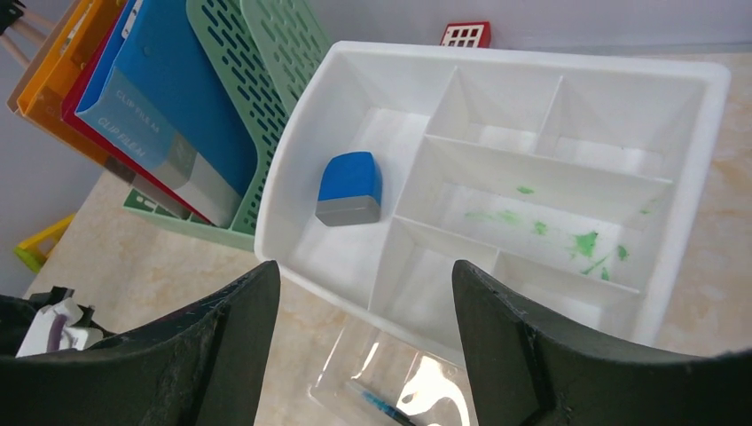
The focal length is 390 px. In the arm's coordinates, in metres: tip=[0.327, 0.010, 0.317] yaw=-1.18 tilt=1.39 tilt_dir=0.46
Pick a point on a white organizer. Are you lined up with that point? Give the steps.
White organizer: pixel (541, 150)
Spot straight below the gripper: (425, 326)
Gap right in the image: about 0.082 m
Gap up in the image: about 0.080 m
Image right, in the arm's axes = (cos(yaw), sin(yaw)) = (cos(-1.18), sin(-1.18)) = (0.381, -0.925)
Image up, in the arm's axes = (-sin(yaw), cos(yaw)) = (0.925, 0.381)
Move = gap right * image right + gap up * image up = 0.082 * (0.381, -0.925) + 0.080 * (0.925, 0.381) = (0.105, -0.045) m
Goal = tip + move = (0.327, 0.010) + (0.105, -0.045) = (0.432, -0.035) m
Length of the move = sqrt(0.105^2 + (-0.045)^2) = 0.114 m
Lined up (within 0.02 m)? 0.114 >= 0.02, so no
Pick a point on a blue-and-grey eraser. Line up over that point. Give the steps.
Blue-and-grey eraser: pixel (348, 206)
Spot straight below the gripper: (425, 326)
Gap right in the image: about -0.044 m
Gap up in the image: about 0.081 m
Image right, in the arm's axes = (cos(yaw), sin(yaw)) = (cos(-1.18), sin(-1.18)) = (0.381, -0.925)
Image up, in the arm's axes = (-sin(yaw), cos(yaw)) = (0.925, 0.381)
Move = gap right * image right + gap up * image up = -0.044 * (0.381, -0.925) + 0.081 * (0.925, 0.381) = (0.058, 0.072) m
Goal = tip + move = (0.327, 0.010) + (0.058, 0.072) = (0.385, 0.082) m
Length of the move = sqrt(0.058^2 + 0.072^2) = 0.092 m
Lined up already (within 0.02 m)? 0.092 >= 0.02, so no
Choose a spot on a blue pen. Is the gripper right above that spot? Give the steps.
Blue pen: pixel (377, 399)
Spot straight below the gripper: (425, 326)
Gap right in the image: about -0.104 m
Gap up in the image: about -0.025 m
Image right, in the arm's axes = (cos(yaw), sin(yaw)) = (cos(-1.18), sin(-1.18)) = (0.381, -0.925)
Image up, in the arm's axes = (-sin(yaw), cos(yaw)) = (0.925, 0.381)
Move = gap right * image right + gap up * image up = -0.104 * (0.381, -0.925) + (-0.025) * (0.925, 0.381) = (-0.063, 0.087) m
Goal = tip + move = (0.327, 0.010) + (-0.063, 0.087) = (0.264, 0.097) m
Length of the move = sqrt((-0.063)^2 + 0.087^2) = 0.107 m
Lined up (within 0.02 m)? 0.107 >= 0.02, so no
